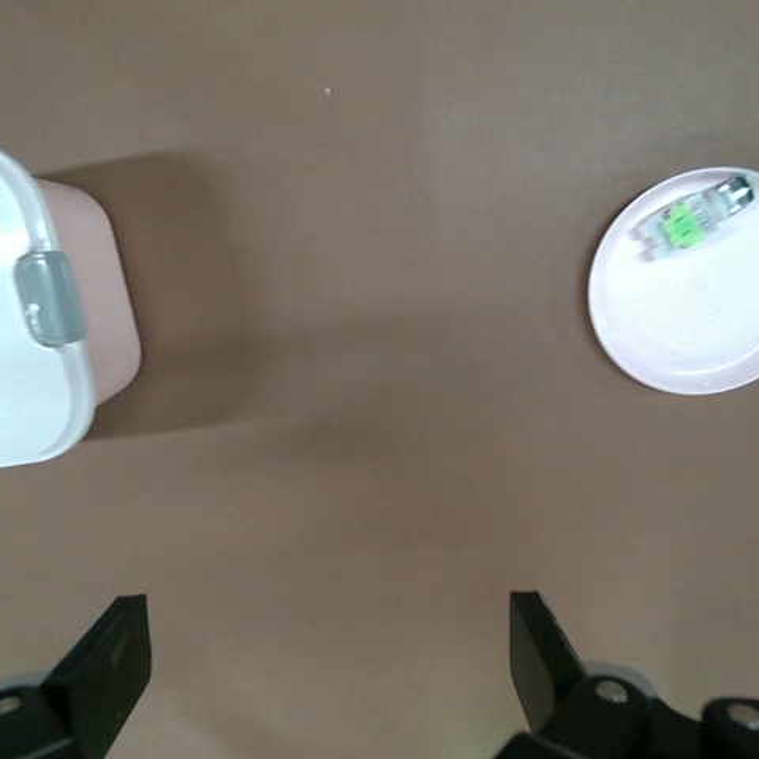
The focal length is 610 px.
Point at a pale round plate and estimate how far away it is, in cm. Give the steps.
Position in the image: (694, 323)
Endpoints: (660, 183), (757, 377)
Apparent size = sqrt((757 - 660)^2 + (377 - 183)^2) = 217 px
Actual size: about 18.3 cm
Depth = focal length * actual size / apparent size = 610 * 18.3 / 217 = 51.4 cm
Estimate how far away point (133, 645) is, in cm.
13.9
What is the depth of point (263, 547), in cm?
63.3
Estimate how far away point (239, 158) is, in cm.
54.1
